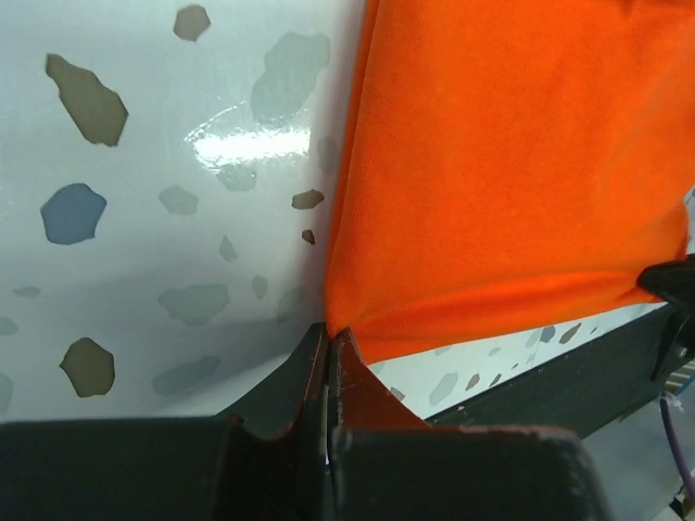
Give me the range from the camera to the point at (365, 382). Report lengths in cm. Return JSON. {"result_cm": 9.2}
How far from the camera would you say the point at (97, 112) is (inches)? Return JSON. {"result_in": 3.6}
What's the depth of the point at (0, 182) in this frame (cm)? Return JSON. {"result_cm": 8.9}
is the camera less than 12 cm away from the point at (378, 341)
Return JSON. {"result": false}
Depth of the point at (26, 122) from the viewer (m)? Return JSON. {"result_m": 0.087}
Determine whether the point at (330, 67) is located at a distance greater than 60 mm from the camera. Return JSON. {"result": true}
